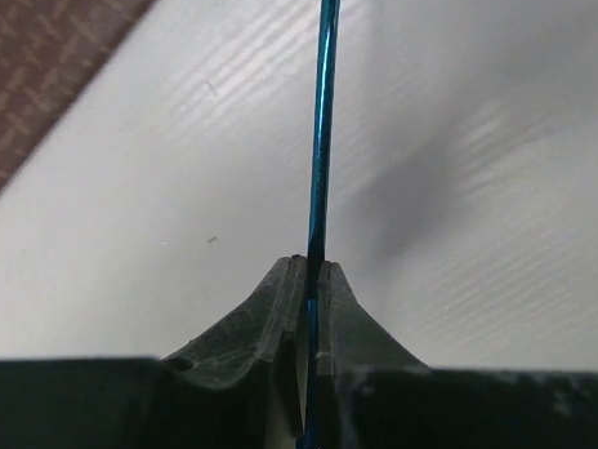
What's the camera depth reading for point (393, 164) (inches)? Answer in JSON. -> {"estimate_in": 7.0}
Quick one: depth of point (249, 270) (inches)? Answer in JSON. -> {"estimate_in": 8.4}
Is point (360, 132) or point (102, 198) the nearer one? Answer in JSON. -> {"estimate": "point (360, 132)"}
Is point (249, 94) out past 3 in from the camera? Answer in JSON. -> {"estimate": true}
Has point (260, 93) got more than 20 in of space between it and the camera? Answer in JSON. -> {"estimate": false}
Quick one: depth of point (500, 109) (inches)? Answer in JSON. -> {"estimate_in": 6.4}
